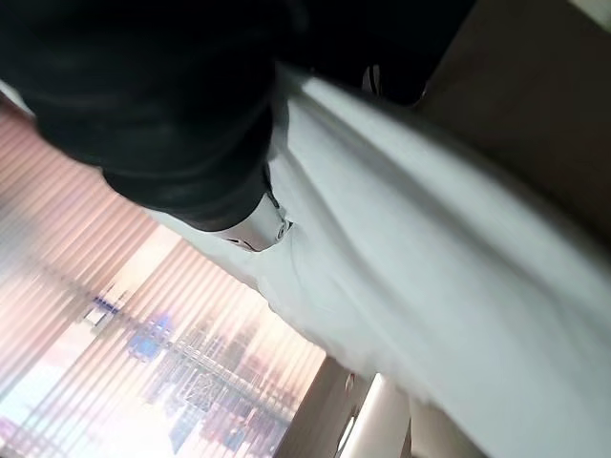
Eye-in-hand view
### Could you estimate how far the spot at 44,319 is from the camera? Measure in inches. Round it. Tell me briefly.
Looking through the camera, the spot at 44,319 is about 59 in away.

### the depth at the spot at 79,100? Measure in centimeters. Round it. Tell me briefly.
Measured from the camera, the spot at 79,100 is 8 cm away.

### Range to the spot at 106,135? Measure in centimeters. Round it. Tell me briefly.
Looking through the camera, the spot at 106,135 is about 9 cm away.

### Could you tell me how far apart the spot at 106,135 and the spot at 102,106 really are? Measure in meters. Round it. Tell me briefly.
The spot at 106,135 and the spot at 102,106 are 0.01 m apart.

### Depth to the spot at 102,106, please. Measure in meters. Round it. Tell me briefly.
The spot at 102,106 appears at a camera distance of 0.08 m.

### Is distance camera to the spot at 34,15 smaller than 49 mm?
No

